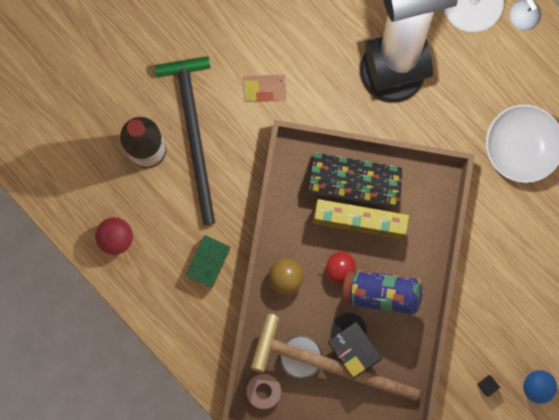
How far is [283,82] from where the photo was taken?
2.790 metres

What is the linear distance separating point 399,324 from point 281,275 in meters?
0.264

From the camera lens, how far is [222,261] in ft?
8.921

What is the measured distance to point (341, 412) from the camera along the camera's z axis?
2.733 metres

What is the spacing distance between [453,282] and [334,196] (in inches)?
11.26

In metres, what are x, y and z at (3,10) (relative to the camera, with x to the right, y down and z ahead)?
(-0.558, -0.403, 2.791)

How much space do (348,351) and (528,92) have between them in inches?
25.34

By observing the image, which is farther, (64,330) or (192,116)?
(64,330)

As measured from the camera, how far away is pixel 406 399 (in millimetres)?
2738

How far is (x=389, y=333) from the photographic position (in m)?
2.749

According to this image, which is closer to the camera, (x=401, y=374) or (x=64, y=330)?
(x=401, y=374)

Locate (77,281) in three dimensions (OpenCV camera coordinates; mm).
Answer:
(-523, 184, 3577)

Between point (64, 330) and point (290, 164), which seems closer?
point (290, 164)

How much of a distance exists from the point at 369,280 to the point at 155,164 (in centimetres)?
48.2

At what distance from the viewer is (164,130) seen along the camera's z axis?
9.111 ft

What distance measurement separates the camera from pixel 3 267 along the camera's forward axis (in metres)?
3.576

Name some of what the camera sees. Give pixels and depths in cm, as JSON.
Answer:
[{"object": "bottle", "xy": [143, 142], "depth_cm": 254.3}, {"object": "box", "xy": [355, 350], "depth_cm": 267.7}]

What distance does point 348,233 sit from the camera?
2764 millimetres
